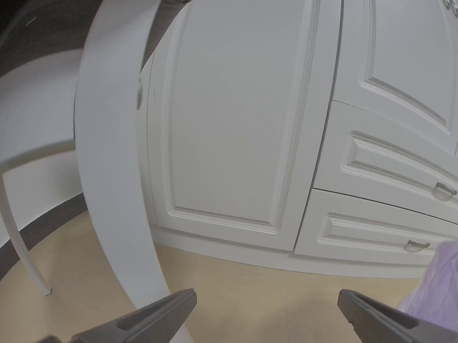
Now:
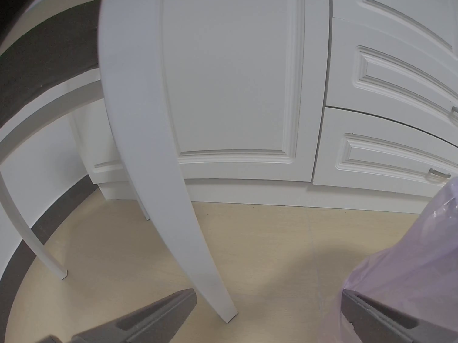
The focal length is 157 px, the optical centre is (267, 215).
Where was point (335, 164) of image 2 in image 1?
[317, 238]
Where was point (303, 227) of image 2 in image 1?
[280, 292]
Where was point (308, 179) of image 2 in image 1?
[290, 248]
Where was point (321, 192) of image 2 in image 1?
[301, 260]
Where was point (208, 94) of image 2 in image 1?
[207, 161]
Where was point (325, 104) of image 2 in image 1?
[313, 186]
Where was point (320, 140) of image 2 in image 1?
[304, 217]
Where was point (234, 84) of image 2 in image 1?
[232, 157]
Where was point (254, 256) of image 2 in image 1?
[231, 317]
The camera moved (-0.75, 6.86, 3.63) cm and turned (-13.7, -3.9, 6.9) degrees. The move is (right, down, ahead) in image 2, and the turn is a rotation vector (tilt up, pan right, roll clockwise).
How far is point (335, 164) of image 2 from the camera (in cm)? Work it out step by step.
In image 1: (317, 238)
Lens distortion: too large to triangulate
Estimated depth: about 34.4 cm
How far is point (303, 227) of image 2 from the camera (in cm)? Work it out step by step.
In image 1: (280, 292)
Lens distortion: too large to triangulate
Estimated depth: about 38.4 cm
